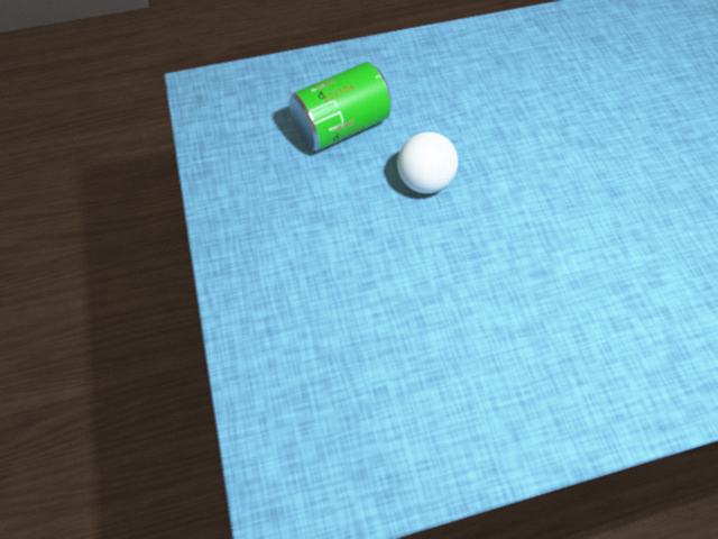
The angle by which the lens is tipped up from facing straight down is 27°.
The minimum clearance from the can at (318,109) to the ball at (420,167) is 0.054 m.
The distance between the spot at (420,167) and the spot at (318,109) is 0.139 m.
